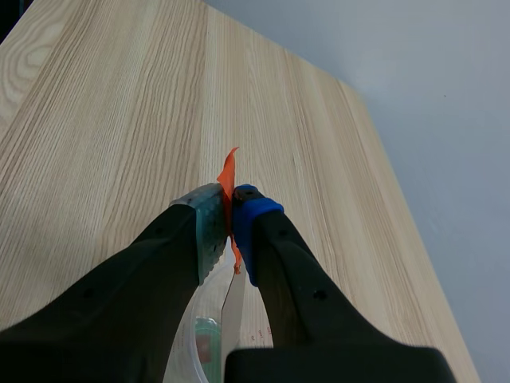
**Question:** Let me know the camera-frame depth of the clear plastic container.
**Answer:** I'd say 226 millimeters.

